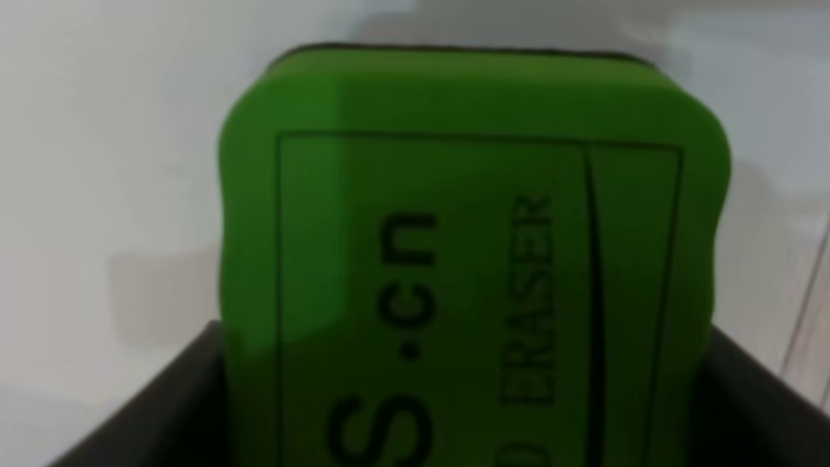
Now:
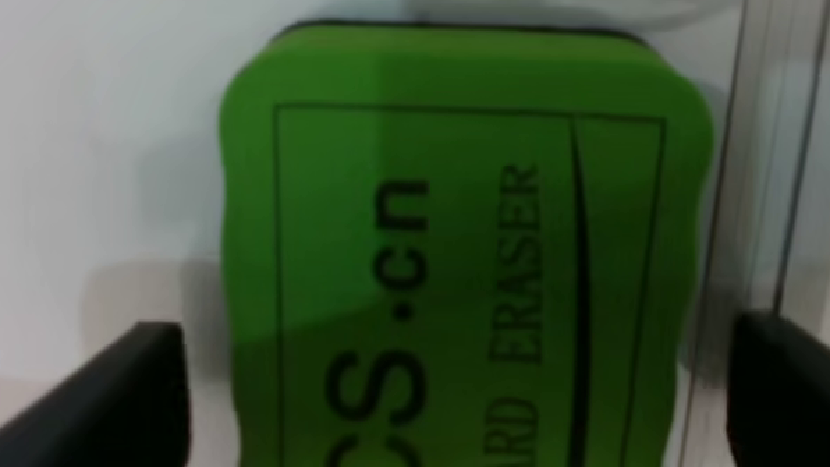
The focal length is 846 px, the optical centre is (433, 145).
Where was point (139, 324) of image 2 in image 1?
on the gripper
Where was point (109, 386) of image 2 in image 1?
on the gripper
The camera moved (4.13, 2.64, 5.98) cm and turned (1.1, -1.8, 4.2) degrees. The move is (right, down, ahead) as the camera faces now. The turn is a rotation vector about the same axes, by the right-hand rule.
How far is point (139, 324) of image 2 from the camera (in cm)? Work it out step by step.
In image 1: it moves with the camera, so can't triangulate
Depth by eye ≈ 11.7 cm
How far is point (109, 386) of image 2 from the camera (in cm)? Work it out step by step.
In image 1: it moves with the camera, so can't triangulate
Depth by eye ≈ 9.7 cm
